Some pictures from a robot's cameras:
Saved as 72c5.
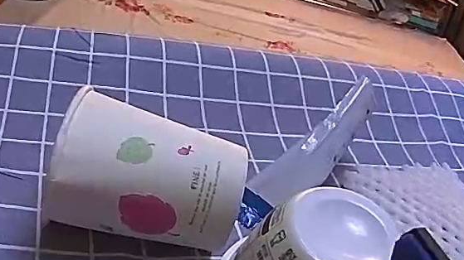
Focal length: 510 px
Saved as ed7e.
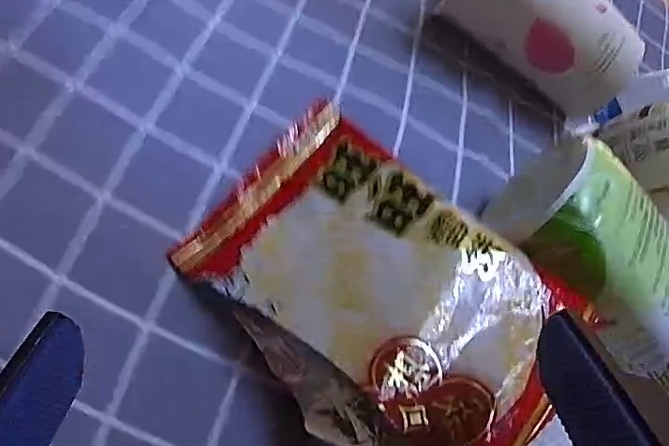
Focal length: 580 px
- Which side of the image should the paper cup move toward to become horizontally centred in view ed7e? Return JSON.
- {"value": "left"}
